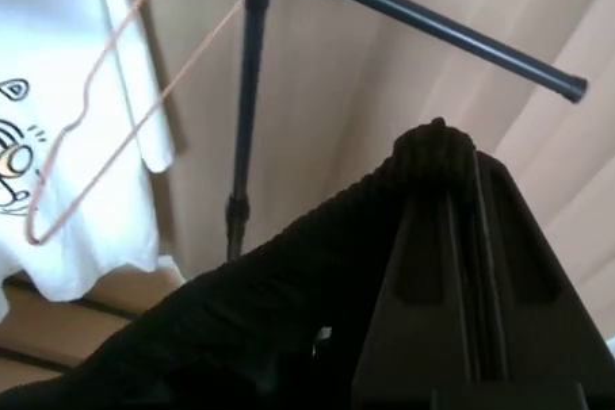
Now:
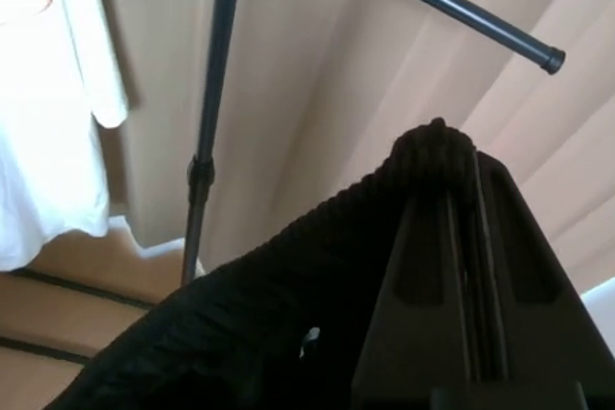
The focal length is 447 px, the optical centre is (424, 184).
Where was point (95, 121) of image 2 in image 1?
[145, 165]
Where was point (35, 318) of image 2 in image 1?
[91, 350]
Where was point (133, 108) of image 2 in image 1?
[179, 154]
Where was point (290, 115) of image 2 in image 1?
[324, 153]
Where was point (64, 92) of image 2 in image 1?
[117, 139]
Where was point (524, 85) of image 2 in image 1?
[552, 117]
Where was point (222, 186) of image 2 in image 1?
[261, 225]
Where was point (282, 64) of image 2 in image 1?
[314, 105]
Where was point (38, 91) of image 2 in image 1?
[95, 139]
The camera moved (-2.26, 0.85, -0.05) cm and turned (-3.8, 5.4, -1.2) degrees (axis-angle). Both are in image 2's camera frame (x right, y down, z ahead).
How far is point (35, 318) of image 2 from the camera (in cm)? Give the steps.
Match in image 1: (91, 350)
Lens distortion: small
Without the rotation = (91, 350) rotated by (3.8, -5.4, 1.2) degrees = (26, 321)
Shift in x = 26 - 35 = -9 px, too small to triangulate
Depth: about 107.4 cm
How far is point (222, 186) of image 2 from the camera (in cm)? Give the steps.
Match in image 1: (261, 225)
Lens distortion: small
Without the rotation = (261, 225) rotated by (3.8, -5.4, 1.2) degrees = (212, 192)
Shift in x = 212 - 222 = -10 px
Pixels from centre = 212 - 424 = -212 px
Depth = (focal length * move right - pixels from centre * move ahead) / shift = (447 * (-2.26) - (-212) * (-0.05)) / (-10) = (-1010.22 - 10.6) / (-10) = -1020.82 / (-10) = 102.1 cm
